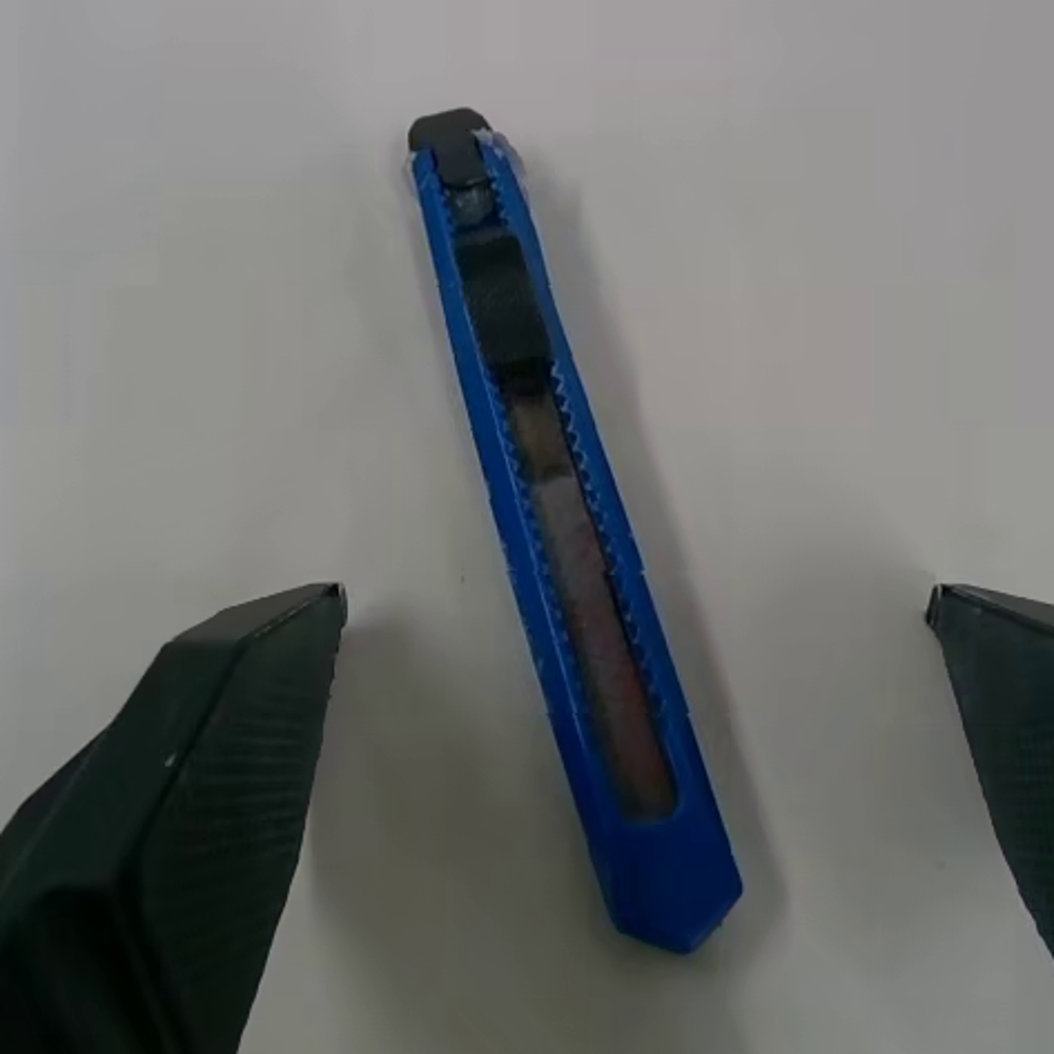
Question: I'd like to know the width of the blue cutter. Give it in centimeters.
Answer: It measures about 1.5 centimeters.

